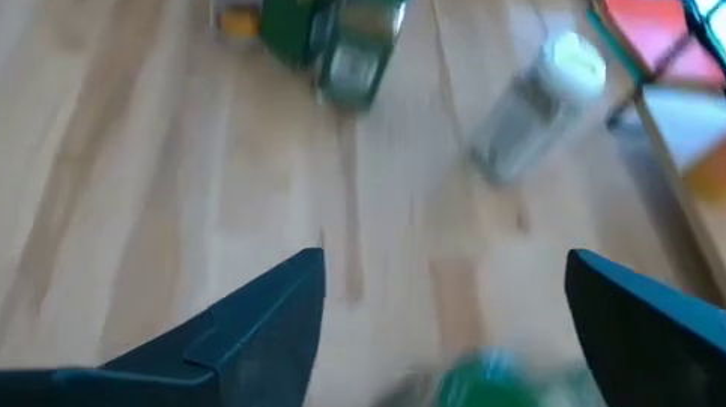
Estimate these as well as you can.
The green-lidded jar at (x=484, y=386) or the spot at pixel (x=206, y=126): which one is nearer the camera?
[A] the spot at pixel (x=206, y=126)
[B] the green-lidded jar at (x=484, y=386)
B
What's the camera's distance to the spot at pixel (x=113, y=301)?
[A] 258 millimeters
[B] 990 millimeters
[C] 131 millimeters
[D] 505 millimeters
A
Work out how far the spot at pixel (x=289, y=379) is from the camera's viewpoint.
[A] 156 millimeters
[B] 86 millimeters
B
